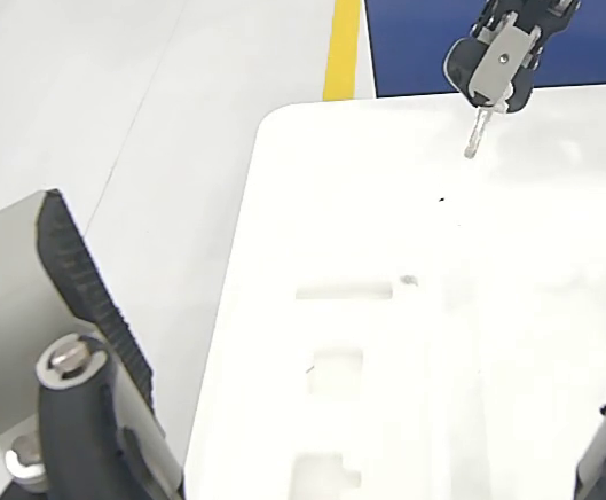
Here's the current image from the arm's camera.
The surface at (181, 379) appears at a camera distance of 1.3 m.
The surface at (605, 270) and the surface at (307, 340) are 0.3 m apart.
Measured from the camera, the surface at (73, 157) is 1.8 m away.
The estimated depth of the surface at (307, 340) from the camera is 0.5 m.
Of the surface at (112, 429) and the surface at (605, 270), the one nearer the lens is the surface at (112, 429).
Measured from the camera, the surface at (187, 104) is 1.8 m away.
